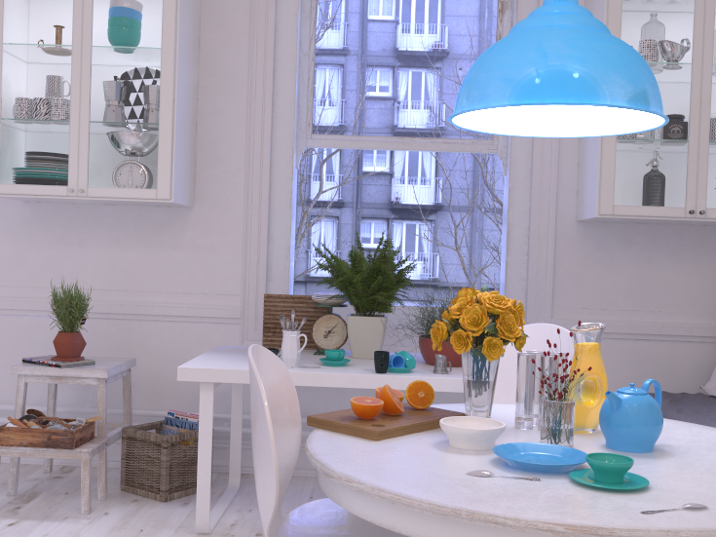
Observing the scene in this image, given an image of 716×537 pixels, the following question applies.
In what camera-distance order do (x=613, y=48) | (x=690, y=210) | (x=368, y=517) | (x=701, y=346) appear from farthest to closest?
1. (x=701, y=346)
2. (x=690, y=210)
3. (x=613, y=48)
4. (x=368, y=517)

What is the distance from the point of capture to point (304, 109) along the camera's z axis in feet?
13.8

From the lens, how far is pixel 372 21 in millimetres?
4192

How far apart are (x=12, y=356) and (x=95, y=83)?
4.56 feet

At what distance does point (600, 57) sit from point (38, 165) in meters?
2.56

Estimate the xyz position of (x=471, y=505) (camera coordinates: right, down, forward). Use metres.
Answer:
(0.19, 0.40, 1.46)

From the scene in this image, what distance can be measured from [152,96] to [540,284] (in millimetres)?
1934

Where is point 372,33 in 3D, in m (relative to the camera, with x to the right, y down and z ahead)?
(0.07, -1.14, 4.19)

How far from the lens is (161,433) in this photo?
12.5 feet

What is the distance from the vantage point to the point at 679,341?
401 cm

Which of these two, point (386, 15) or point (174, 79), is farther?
point (386, 15)

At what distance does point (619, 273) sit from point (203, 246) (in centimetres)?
195

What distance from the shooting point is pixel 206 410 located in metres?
3.12

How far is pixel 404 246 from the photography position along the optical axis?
24.3ft

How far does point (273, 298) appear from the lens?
12.4 ft

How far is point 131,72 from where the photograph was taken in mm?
3690

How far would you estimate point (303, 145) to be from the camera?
420cm

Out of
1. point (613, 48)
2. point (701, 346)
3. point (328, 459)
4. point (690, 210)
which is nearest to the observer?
point (328, 459)

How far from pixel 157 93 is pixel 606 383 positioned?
2.38 metres

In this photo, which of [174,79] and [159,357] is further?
[159,357]

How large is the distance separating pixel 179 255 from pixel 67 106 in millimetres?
842

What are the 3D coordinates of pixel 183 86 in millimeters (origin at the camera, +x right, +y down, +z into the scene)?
(-768, -802, 3811)

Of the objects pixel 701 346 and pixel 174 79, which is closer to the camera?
pixel 174 79
